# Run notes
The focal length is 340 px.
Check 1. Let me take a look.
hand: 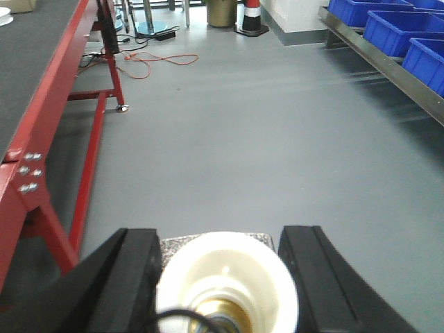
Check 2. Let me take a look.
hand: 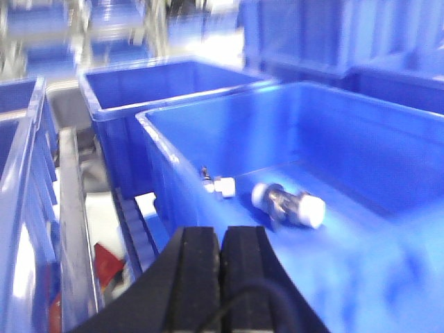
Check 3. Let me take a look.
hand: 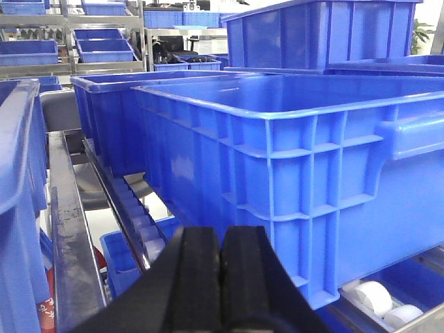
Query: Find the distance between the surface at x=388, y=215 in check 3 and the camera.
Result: The surface at x=388, y=215 in check 3 sits about 1 foot away.
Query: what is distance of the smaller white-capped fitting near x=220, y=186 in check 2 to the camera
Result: The depth is 2 feet.
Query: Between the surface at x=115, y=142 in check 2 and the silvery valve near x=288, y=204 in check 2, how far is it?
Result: Roughly 1 foot.
